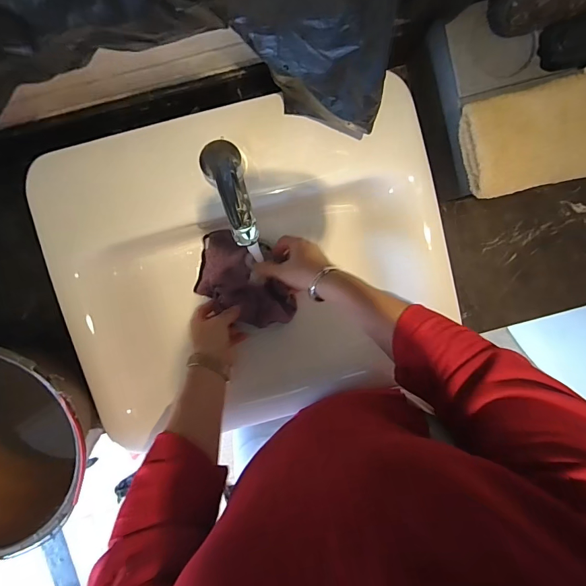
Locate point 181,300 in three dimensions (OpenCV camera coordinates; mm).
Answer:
(-178, 11, 615)

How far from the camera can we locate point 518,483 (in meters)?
0.228

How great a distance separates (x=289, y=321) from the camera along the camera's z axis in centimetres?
61.7

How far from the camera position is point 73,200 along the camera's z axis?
53.1 centimetres

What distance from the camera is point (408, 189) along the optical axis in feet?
1.830

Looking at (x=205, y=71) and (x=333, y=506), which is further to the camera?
(x=205, y=71)

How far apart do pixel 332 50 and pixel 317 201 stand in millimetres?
273

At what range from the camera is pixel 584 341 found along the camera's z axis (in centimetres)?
108.1

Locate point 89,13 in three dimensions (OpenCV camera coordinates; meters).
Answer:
(-0.152, -0.209, 0.289)

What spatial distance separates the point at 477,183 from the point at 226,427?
19.07 inches

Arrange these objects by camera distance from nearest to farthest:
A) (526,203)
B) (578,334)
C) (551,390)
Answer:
1. (551,390)
2. (526,203)
3. (578,334)

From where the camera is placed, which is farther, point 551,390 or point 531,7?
point 531,7

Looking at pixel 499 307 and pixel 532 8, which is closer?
pixel 532 8

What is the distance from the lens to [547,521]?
197mm

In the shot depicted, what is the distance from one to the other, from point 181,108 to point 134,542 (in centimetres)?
52.6

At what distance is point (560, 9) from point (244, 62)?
39.5cm

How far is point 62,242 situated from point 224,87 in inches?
12.17

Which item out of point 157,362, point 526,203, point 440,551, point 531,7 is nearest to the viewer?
point 440,551

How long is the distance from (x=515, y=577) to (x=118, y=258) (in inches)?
22.21

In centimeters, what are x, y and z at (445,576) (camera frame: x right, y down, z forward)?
(7.3, 13.6, 18.6)

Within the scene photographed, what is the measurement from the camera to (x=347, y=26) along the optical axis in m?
0.338

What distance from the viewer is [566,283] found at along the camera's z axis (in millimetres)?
675

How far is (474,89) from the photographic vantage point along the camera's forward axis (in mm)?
496
